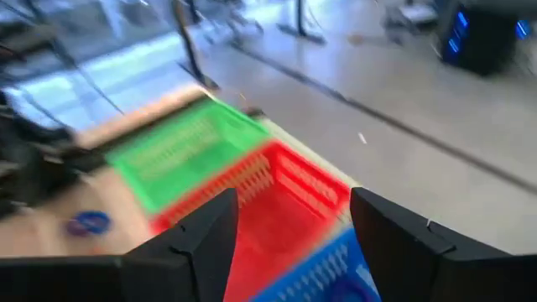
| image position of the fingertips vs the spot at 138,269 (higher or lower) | Higher. |
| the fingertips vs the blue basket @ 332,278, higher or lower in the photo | Higher. |
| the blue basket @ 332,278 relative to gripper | Right by 3.8 centimetres, down by 12.2 centimetres, forward by 7.6 centimetres. |
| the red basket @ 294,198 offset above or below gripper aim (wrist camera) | Down by 10.5 centimetres. |
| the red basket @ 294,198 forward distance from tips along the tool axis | 17.4 centimetres. |
